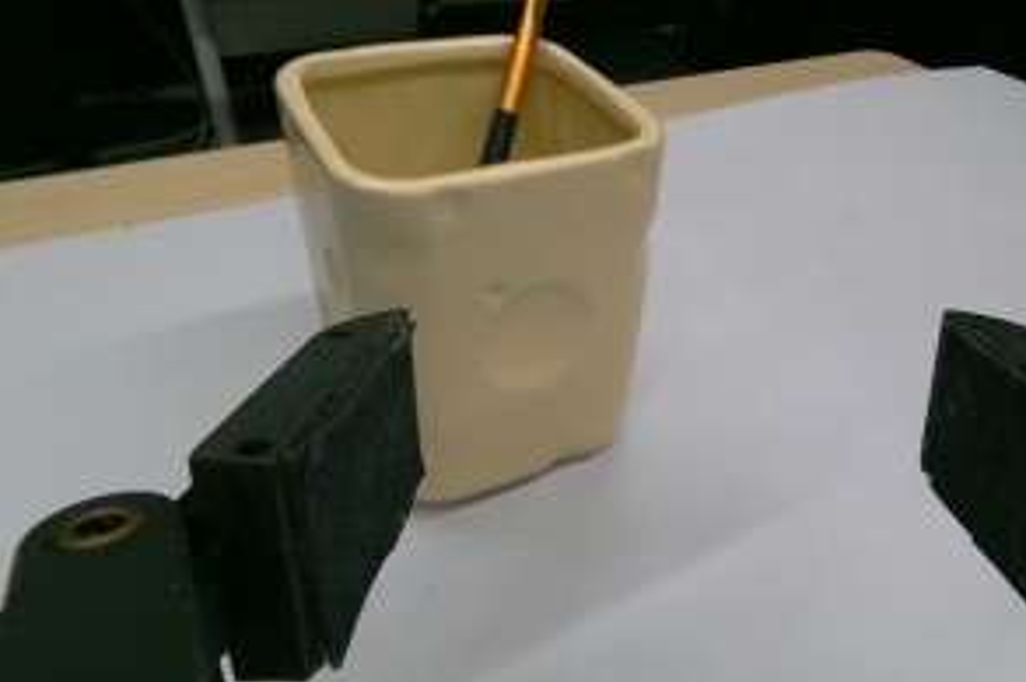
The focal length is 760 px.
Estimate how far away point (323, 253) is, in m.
0.191
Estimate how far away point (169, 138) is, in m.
1.722
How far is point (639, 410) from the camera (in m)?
0.270
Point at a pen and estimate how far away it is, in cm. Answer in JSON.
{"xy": [527, 43], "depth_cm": 22.6}
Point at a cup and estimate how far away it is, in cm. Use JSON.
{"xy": [498, 246], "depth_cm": 17.3}
